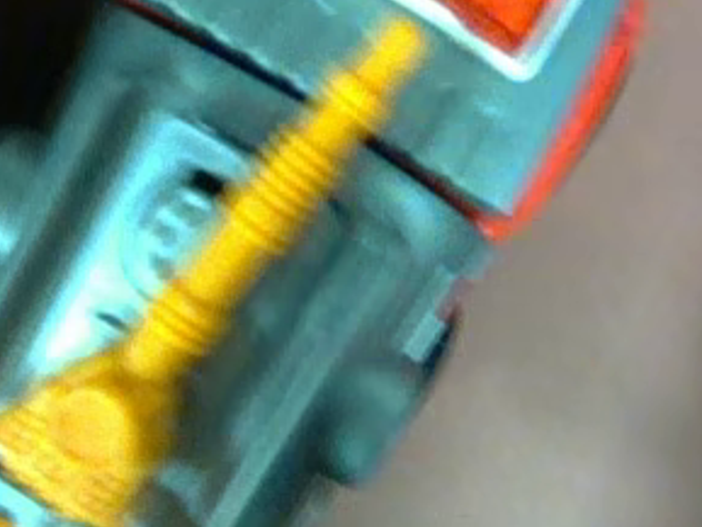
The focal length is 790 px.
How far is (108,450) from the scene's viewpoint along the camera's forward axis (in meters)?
0.064

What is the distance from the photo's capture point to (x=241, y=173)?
0.071 metres

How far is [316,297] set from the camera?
72mm

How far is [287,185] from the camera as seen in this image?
6.5cm

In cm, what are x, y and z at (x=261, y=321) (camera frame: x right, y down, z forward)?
(-0.8, 0.5, 7.1)

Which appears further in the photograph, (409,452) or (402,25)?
(409,452)

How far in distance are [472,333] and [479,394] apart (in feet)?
0.036

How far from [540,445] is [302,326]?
8.5cm

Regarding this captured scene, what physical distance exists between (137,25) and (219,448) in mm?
39

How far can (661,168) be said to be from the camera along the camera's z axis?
140 millimetres

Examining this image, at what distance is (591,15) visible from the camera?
0.073m

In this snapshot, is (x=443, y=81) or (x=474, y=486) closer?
(x=443, y=81)

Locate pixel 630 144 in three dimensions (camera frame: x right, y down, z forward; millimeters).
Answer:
(47, -20, 140)

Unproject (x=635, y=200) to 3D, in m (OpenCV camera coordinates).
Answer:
(0.048, -0.010, 0.140)

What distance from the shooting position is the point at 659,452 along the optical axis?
0.143m

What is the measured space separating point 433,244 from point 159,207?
0.083 feet

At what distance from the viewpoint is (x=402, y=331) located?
0.076 metres

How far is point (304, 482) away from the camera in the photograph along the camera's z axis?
0.076 metres

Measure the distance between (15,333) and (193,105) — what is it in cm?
2.7

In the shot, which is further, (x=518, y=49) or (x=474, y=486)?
(x=474, y=486)

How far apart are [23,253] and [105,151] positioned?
0.040 feet
